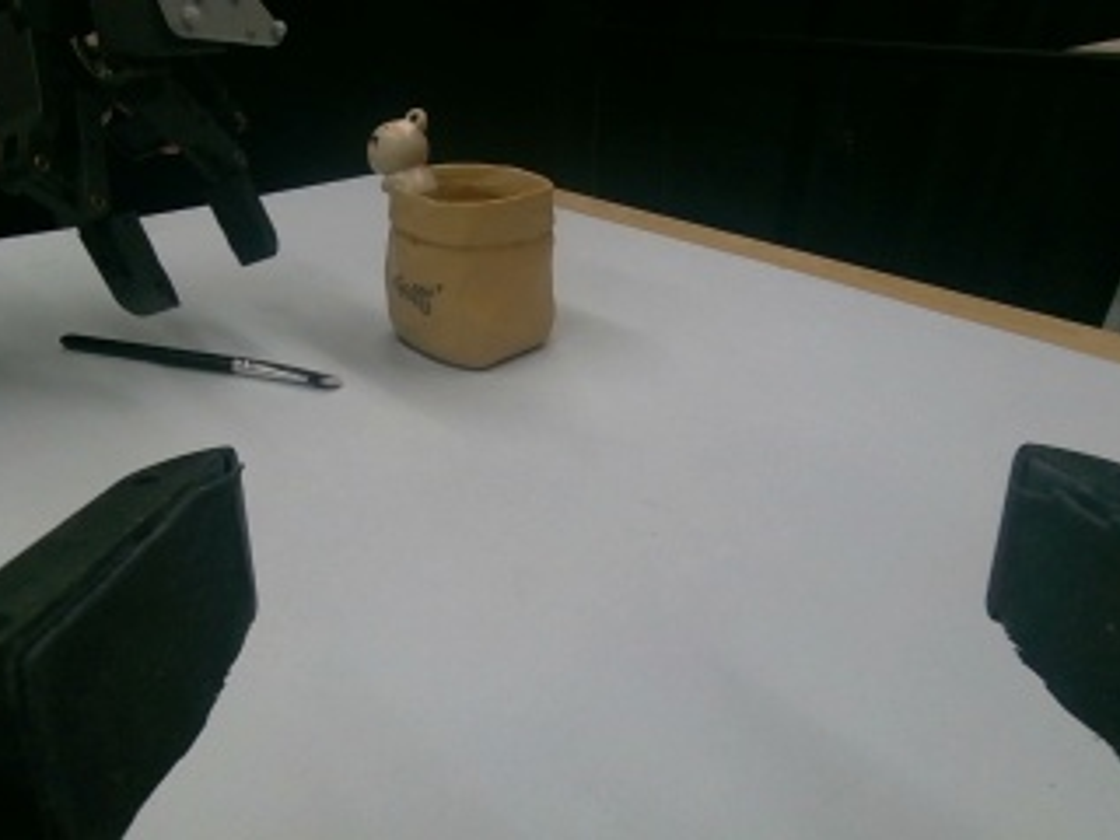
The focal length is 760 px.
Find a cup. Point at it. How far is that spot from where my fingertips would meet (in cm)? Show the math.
Where the fingertips would meet: pixel (608, 463), depth ≈ 11.2 cm
Cup: pixel (474, 264), depth ≈ 32.7 cm
Forward = object depth - fingertip depth = 32.7 - 11.2 = 21.5 cm
Right of the fingertips ≈ -4.1 cm
Down from the fingertips ≈ -7.3 cm
Distance = √(forward² + right² + down²) = √(21.5² + (-4.1)² + (-7.3)²) = 23.1 cm
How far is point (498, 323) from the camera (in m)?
0.343
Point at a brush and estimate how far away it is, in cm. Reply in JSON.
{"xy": [201, 362], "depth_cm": 34.8}
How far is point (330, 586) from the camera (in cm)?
22.7
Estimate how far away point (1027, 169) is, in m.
1.531
